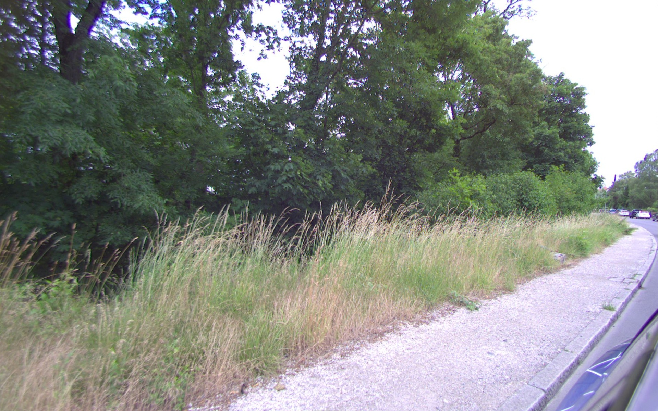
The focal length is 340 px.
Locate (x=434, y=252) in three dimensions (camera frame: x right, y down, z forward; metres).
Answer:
(1.94, 0.86, 6.02)

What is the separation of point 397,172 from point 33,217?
10.2 meters

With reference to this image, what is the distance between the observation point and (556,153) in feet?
74.0

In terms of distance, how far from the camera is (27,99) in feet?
15.2

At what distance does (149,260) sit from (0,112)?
397 cm

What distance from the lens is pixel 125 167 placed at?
6.11 meters

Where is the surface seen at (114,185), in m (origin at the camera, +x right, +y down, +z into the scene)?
(-3.83, -0.28, 6.20)

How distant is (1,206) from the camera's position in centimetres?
616

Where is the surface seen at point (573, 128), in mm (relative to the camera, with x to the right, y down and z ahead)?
(16932, -4816, 23177)

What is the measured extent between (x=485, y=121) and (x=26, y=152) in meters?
21.5

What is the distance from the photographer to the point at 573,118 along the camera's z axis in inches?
921

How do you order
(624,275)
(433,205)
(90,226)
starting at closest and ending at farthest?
(90,226), (624,275), (433,205)

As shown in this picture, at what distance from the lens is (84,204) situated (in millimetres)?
6957

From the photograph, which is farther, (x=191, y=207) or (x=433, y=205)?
(x=433, y=205)

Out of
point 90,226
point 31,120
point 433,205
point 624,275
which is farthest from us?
point 433,205

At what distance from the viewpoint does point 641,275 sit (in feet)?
23.4

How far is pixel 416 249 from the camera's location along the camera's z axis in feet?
20.5

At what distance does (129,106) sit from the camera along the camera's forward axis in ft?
21.1

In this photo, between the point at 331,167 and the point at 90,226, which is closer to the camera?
the point at 90,226

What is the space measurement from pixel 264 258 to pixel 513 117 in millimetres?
15811

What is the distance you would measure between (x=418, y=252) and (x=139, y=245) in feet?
18.7

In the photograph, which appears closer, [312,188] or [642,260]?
[312,188]

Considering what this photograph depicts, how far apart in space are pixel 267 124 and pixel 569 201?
52.6 ft
